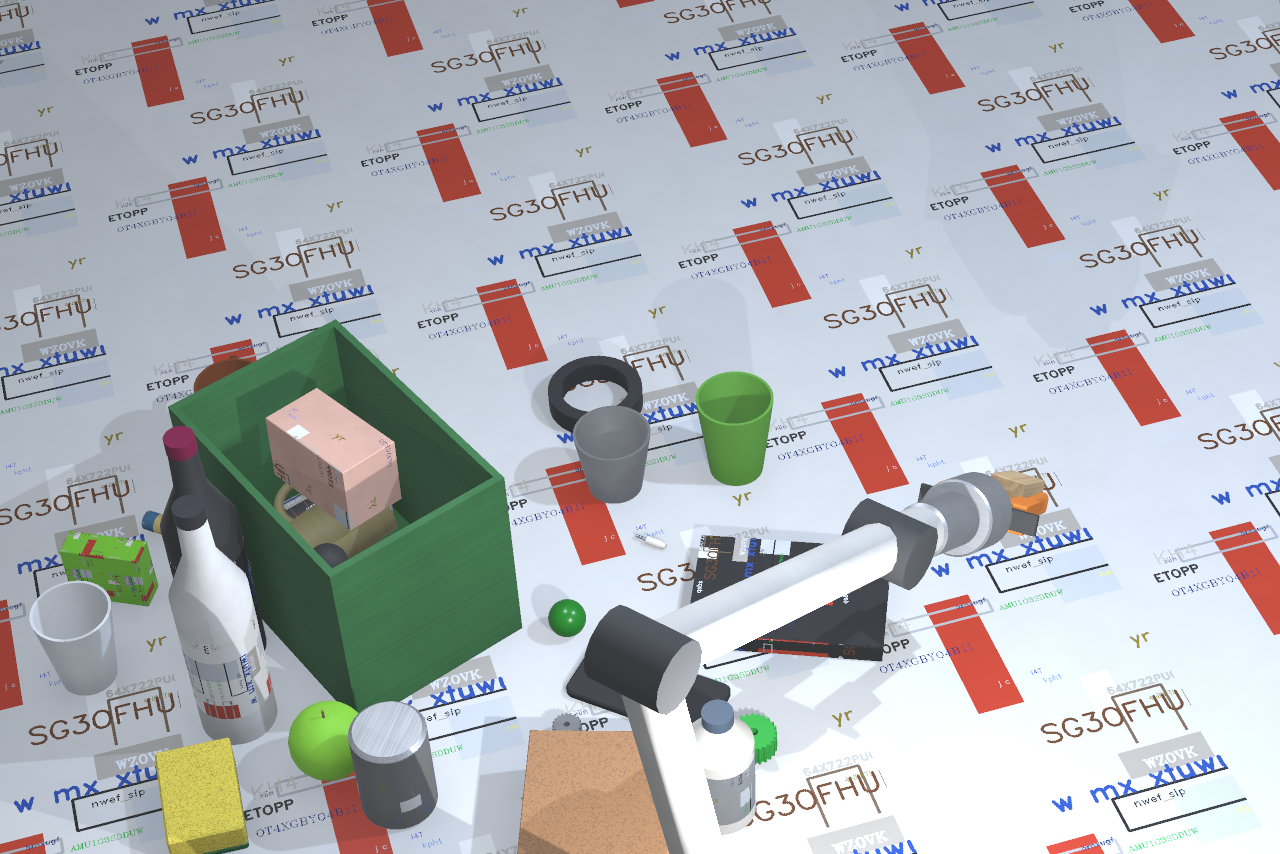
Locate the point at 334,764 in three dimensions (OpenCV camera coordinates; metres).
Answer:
(-0.292, 0.323, 2.414)

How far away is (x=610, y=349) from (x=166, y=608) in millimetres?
593

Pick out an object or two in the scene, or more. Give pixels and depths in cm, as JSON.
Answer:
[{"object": "sponge", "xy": [201, 799], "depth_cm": 240.4}]

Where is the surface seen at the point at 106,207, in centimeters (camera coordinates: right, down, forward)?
(-65.6, -27.0, 310.5)

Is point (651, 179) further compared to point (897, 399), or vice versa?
point (651, 179)

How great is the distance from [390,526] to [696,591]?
1.046ft

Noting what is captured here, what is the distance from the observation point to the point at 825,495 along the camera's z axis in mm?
2699

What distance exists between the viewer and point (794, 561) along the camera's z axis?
2.00 metres

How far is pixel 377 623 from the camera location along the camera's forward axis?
243.2 centimetres

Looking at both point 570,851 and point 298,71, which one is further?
point 298,71

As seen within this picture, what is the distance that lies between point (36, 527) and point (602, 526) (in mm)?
611

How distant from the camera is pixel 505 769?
2.46 meters

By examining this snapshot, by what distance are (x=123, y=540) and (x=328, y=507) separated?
24.1 cm

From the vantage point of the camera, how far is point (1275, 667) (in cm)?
250.2

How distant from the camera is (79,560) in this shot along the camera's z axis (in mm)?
2599

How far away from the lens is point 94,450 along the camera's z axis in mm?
2800

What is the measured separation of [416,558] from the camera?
2.41m

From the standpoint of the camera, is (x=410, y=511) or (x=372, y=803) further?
(x=410, y=511)
